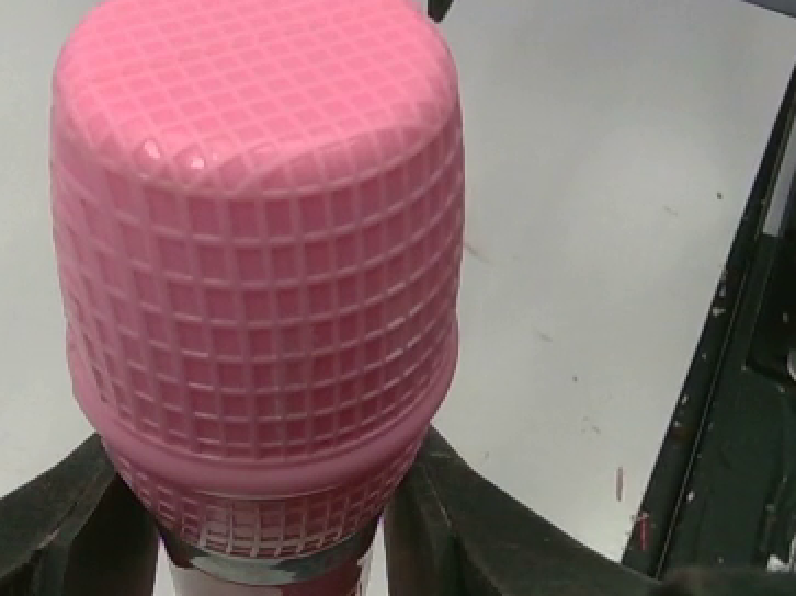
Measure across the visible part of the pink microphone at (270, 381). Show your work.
True size: about 4.0 cm
Opposite edges: (73, 381), (450, 381)
Size in the image = 450 - 73 = 377 px
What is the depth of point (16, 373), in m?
0.508
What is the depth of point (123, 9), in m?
0.078
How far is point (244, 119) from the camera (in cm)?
6.8
